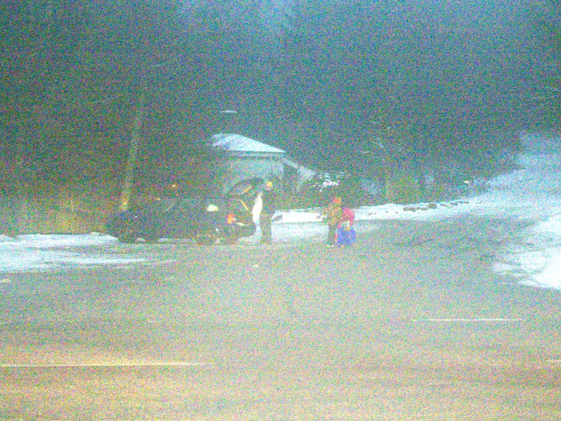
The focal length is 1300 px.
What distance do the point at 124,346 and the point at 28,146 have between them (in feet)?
86.5

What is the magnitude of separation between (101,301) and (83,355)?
6191mm

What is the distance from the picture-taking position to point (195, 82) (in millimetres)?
46158

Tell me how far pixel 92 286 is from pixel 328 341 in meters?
8.56

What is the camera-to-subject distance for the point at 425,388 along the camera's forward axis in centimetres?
995

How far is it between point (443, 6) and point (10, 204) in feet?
122

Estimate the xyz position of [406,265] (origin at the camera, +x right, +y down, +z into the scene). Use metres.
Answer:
(2.74, 1.18, 28.13)

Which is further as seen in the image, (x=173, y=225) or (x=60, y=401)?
(x=173, y=225)

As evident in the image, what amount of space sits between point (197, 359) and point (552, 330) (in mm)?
4488

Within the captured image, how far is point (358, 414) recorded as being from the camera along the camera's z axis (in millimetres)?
8897

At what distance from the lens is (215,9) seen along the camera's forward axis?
42.2 m

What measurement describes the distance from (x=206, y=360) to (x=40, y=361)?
4.61ft

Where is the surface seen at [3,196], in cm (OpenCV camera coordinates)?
(-767, -38, 3616)

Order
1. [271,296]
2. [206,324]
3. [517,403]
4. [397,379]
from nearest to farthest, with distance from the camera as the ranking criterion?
1. [517,403]
2. [397,379]
3. [206,324]
4. [271,296]

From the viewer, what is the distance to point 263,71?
135 feet

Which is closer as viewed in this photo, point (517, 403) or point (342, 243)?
point (517, 403)

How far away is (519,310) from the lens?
55.4 ft

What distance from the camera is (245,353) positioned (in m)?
11.6

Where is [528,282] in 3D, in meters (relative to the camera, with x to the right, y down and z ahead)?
(4.49, 1.29, 23.53)

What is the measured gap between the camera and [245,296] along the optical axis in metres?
18.8

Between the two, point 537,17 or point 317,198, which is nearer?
point 537,17

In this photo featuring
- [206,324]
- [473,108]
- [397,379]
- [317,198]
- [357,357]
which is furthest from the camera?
[473,108]

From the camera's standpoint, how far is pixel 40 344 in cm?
1237
